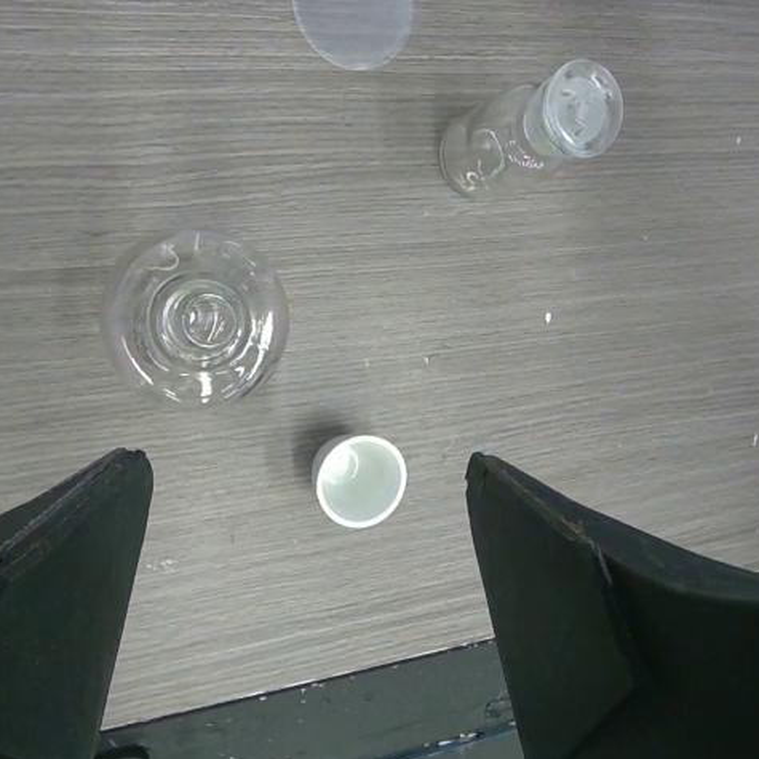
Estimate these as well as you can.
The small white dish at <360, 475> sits 17 cm from the gripper's fingertips.
